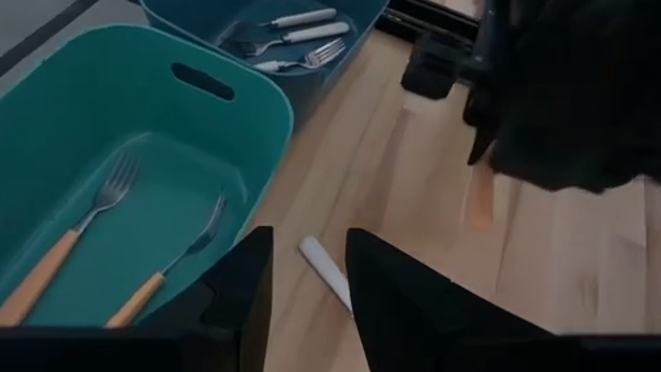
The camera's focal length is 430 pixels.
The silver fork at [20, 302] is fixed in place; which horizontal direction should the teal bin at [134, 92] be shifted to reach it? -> left
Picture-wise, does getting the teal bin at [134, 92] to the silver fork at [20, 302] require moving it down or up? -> down
